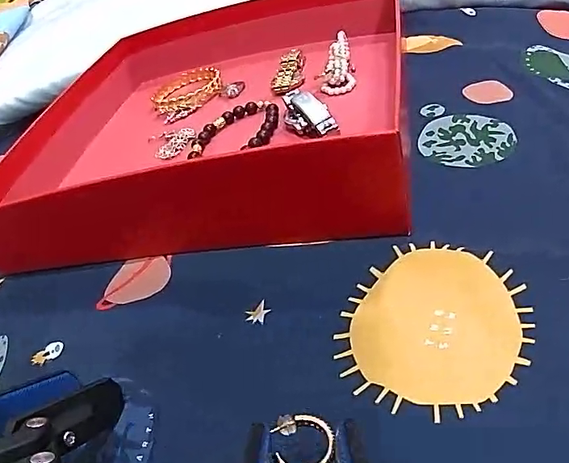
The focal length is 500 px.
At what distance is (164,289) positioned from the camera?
8.75 inches

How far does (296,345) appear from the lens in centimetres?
18.0

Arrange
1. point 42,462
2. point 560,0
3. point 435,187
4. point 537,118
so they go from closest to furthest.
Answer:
point 42,462
point 435,187
point 537,118
point 560,0

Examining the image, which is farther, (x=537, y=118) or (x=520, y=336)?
(x=537, y=118)

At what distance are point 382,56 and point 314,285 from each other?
8.31 inches

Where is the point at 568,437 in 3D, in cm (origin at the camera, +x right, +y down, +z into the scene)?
(8.7, 6.0, 12.5)

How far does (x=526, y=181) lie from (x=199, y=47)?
29.9cm

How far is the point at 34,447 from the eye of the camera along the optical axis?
111mm

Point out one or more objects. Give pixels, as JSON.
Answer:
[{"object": "gold hoop", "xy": [307, 444]}]

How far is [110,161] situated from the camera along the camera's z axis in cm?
33.6

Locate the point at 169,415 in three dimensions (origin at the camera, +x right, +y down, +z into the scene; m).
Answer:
(-0.043, 0.067, 0.173)

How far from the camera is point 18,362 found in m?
0.218

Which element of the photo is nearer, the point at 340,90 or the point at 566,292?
the point at 566,292

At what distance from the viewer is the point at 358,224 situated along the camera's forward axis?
0.663 ft

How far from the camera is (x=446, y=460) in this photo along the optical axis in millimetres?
133

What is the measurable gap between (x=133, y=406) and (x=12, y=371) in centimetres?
8.3

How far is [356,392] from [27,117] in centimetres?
49.7

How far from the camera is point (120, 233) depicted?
230 millimetres
